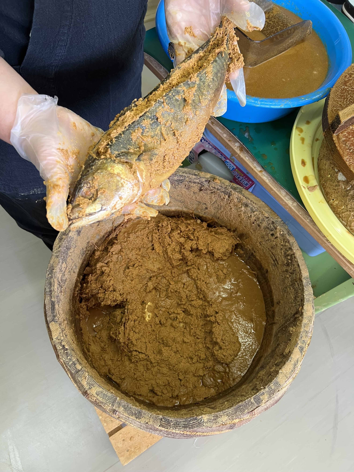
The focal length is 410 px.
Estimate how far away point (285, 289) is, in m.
0.688
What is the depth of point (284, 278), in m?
0.693
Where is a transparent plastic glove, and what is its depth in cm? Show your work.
Location: (53, 148)
Edge pixels: (41, 95), (67, 226)
Size in the image = √((67 - 41)² + (226 - 95)²) = 134 px
True size ≈ 17.5 cm
Distance from the camera = focal length × true size / size in the image = 410 × 17.5 / 134 = 53.5 cm
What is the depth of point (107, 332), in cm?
69.6
